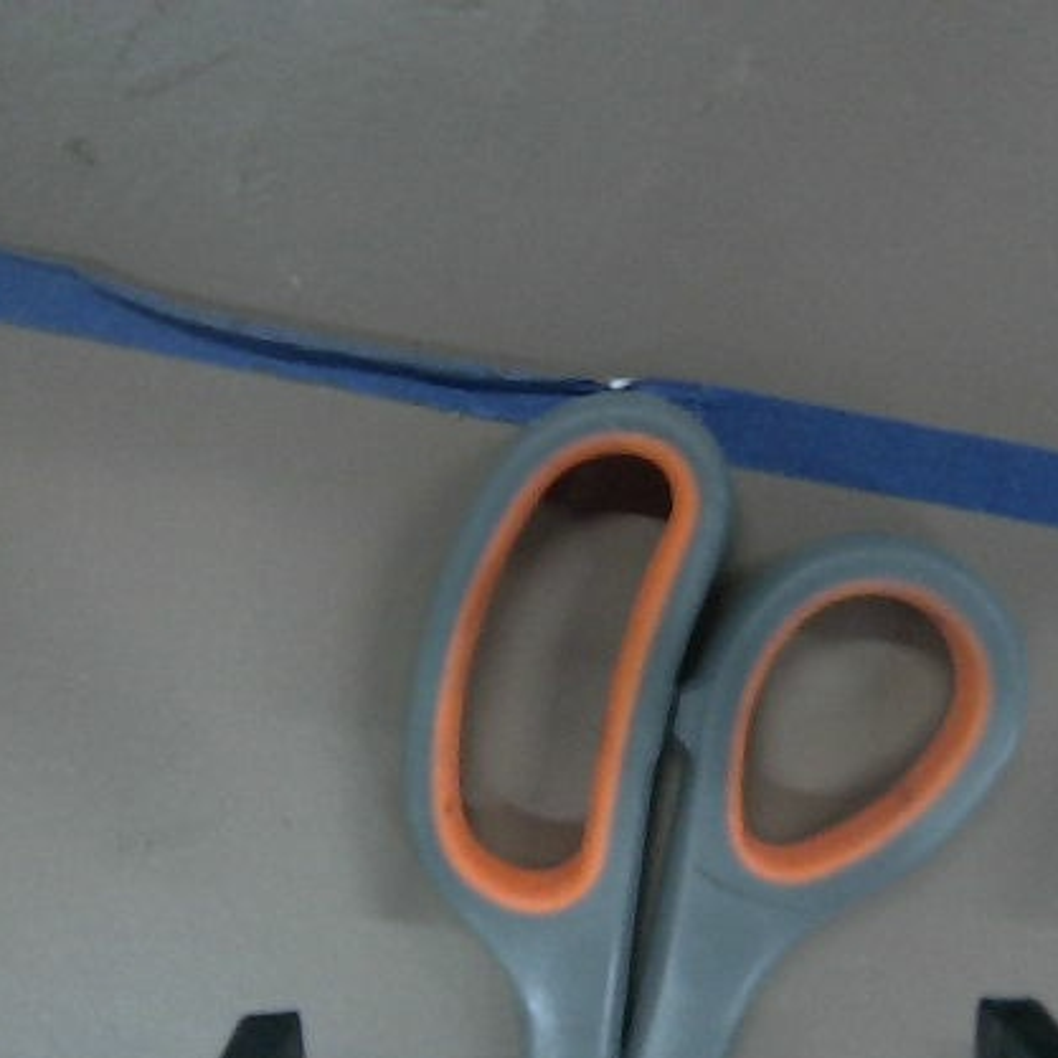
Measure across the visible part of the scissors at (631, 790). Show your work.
Physical span ≈ 6.6 cm
Edges: (426, 628), (808, 930)
Span in the image = √((808 - 426)² + (930 - 628)²) = 487 px
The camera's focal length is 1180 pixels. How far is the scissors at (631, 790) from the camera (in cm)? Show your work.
Depth = focal length · physical span / span in the image = 1180 · 6.6 / 487 = 16.0 cm
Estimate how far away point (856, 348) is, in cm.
15.5
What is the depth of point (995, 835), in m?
0.17
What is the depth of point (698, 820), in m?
0.16
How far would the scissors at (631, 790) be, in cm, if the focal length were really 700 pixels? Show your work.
Depth = focal length · physical span / span in the image = 700 · 6.6 / 487 = 9.5 cm
